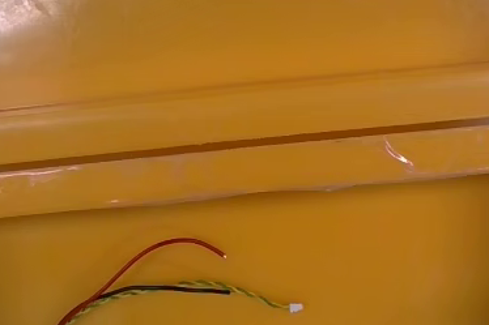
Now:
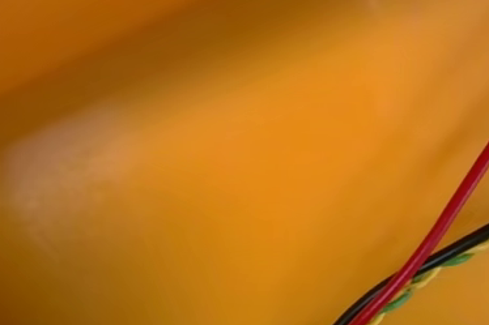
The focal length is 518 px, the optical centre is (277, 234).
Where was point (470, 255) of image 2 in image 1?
[121, 298]
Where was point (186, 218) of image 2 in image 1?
[35, 260]
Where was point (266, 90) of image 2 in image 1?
[70, 230]
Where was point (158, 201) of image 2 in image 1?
[28, 252]
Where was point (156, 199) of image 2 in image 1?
[27, 251]
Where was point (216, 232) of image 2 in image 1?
[44, 267]
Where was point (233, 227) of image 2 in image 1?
[50, 267]
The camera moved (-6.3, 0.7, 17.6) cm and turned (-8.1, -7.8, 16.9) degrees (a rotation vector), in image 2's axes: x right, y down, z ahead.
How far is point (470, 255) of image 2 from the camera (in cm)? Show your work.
Match in image 1: (121, 298)
Lens distortion: small
Without the rotation = (121, 298) rotated by (8.1, 7.8, -16.9) degrees = (209, 255)
Disparity in x = 209 − 470 = -261 px
Pixels from centre = 209 − 277 = -68 px
Depth = (focal length × move right − pixels from centre × move ahead) / disparity = (518 × (-6.3) − (-68) × 17.6) / (-261) = (-3263.4 − (-1196.8)) / (-261) = -2066.6 / (-261) = 7.9 cm
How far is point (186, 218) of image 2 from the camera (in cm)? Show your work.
Match in image 1: (35, 260)
Lens distortion: small
Without the rotation = (35, 260) rotated by (8.1, 7.8, -16.9) degrees = (123, 244)
Disparity in x = 123 − 186 = -63 px
Pixels from centre = 123 − 277 = -154 px
Depth = (focal length × move right − pixels from centre × move ahead) / disparity = (518 × (-6.3) − (-154) × 17.6) / (-63) = (-3263.4 − (-2710.4)) / (-63) = -553 / (-63) = 8.8 cm
